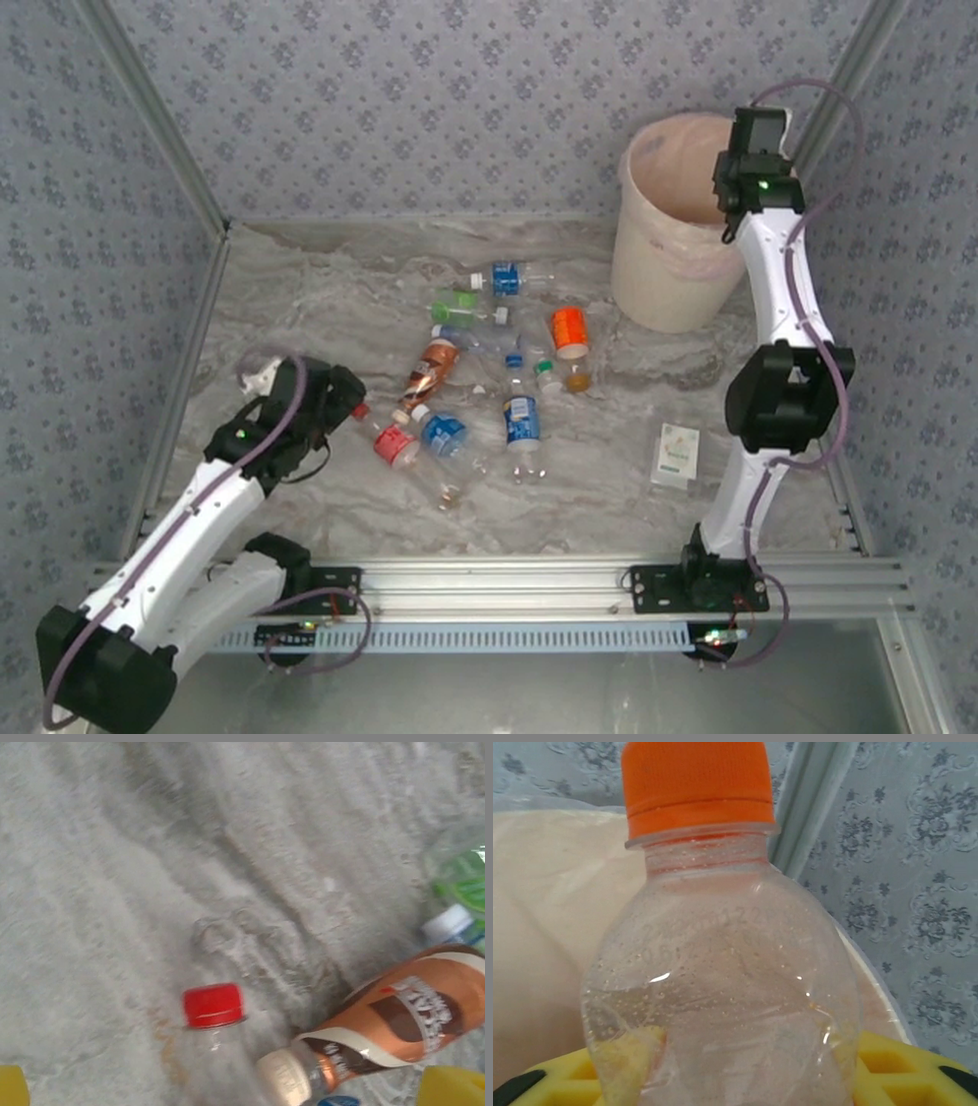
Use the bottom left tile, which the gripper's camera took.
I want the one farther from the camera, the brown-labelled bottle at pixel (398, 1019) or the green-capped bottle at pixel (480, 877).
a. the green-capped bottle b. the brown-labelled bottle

a. the green-capped bottle

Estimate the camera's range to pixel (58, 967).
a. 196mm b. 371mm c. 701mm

a. 196mm

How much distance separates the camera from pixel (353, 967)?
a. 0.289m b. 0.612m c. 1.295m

a. 0.289m

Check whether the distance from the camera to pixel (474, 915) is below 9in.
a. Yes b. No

b. No

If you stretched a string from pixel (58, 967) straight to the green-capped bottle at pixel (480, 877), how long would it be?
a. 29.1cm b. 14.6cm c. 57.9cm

a. 29.1cm

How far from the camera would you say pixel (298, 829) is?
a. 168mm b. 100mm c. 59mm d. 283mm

d. 283mm

